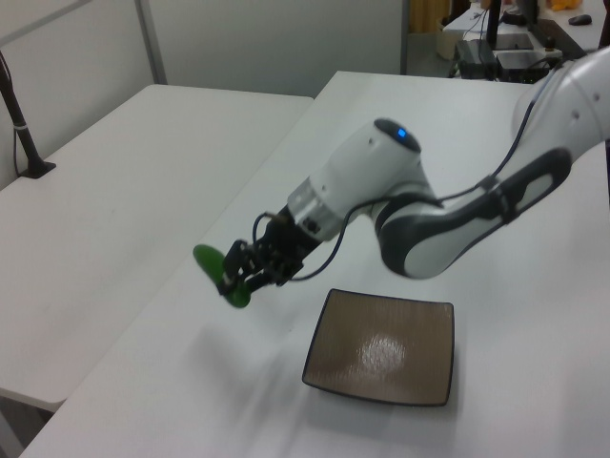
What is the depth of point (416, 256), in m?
0.711
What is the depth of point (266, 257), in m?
0.824
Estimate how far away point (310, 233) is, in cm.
77.6
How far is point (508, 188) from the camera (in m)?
0.698
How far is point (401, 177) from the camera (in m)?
0.762
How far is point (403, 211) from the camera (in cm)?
73.5
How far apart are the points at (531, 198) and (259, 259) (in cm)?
36.7
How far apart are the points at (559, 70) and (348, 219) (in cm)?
32.7
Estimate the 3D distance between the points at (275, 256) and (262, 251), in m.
0.031
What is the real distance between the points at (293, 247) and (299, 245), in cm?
1.0
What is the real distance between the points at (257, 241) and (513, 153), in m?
0.356
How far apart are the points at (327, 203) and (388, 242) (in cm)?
9.5
